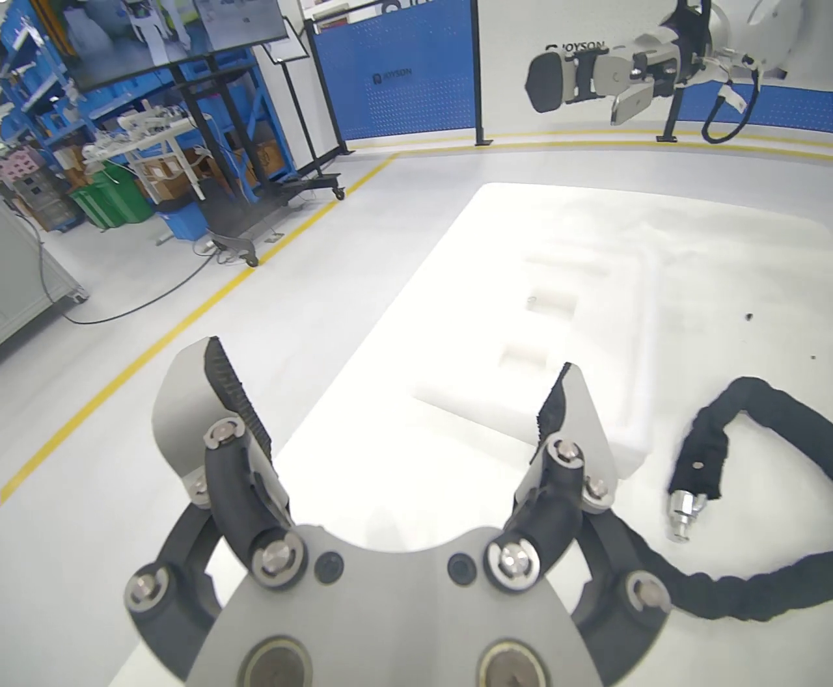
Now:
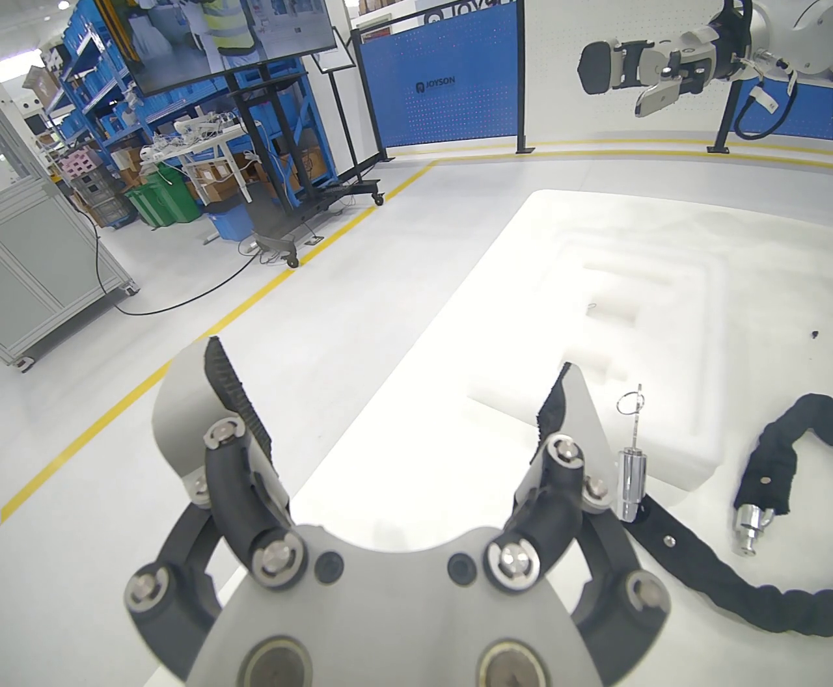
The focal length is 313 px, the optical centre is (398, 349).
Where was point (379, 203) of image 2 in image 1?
[340, 197]
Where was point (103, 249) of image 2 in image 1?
[47, 255]
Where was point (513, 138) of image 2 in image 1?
[471, 130]
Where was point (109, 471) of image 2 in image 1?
[66, 492]
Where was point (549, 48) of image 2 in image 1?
[503, 40]
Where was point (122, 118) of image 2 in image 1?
[64, 114]
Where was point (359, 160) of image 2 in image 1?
[318, 153]
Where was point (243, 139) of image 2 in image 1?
[193, 134]
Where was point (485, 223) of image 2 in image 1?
[446, 216]
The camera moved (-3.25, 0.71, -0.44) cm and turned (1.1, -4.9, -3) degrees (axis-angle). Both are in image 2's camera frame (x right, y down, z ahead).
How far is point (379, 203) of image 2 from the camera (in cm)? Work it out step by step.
Match in image 1: (340, 197)
Lens distortion: small
With the camera's turn undone = (340, 197) rotated by (-1.1, 4.9, 3) degrees = (375, 204)
Shift in x = 375 - 379 = -4 px, too small to triangulate
Estimated depth ≈ 252.3 cm
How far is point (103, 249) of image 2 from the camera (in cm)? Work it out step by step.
Match in image 1: (47, 255)
Lens distortion: too large to triangulate
Estimated depth ≈ 211.5 cm
